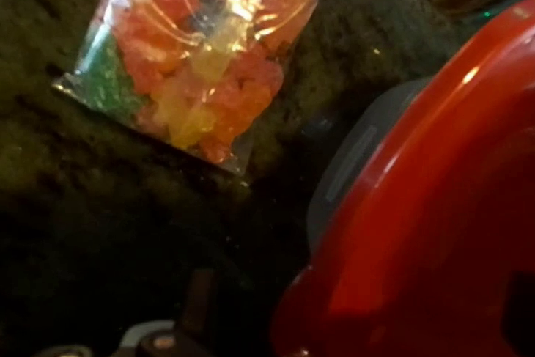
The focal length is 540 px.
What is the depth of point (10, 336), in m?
0.25
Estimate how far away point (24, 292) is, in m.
0.24
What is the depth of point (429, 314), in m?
0.20
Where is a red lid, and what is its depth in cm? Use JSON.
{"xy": [487, 187], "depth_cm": 18.4}
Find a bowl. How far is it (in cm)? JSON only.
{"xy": [344, 163], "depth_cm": 26.6}
